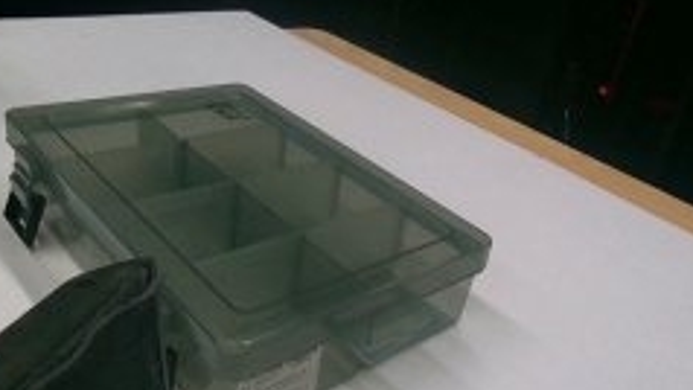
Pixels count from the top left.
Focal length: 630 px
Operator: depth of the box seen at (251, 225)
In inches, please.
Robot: 11.3
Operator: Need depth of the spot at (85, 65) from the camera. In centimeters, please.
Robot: 50.3
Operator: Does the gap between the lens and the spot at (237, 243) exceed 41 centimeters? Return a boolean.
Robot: False
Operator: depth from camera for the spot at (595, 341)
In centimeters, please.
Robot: 29.0
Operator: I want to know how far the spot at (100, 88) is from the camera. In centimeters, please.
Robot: 47.0
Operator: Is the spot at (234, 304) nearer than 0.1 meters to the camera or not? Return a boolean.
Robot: False
